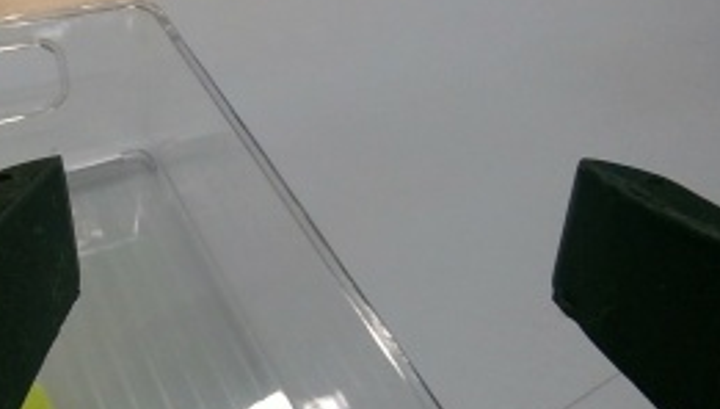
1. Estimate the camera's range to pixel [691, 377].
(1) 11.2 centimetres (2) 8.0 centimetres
2
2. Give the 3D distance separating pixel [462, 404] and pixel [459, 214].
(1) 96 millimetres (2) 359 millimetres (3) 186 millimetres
1
